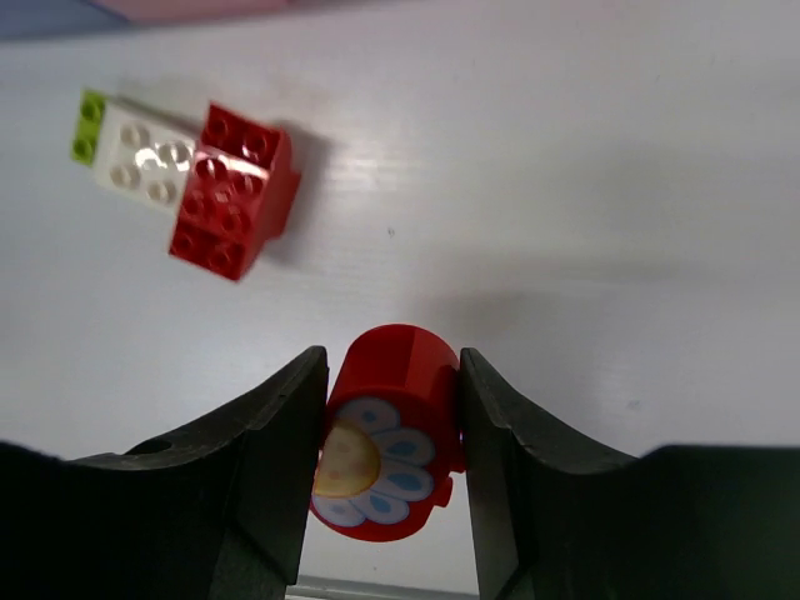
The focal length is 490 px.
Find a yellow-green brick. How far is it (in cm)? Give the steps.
Location: (93, 103)
Edge pixels: (81, 163), (95, 91)
Size in pixels = √((95 − 81)² + (163 − 91)²) = 73 px
True size ≈ 3.1 cm
Distance from the camera = focal length × true size / size in pixels = 490 × 3.1 / 73 = 20.8 cm
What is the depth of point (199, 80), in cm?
21.8
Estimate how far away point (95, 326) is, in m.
0.251
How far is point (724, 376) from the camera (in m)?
0.224
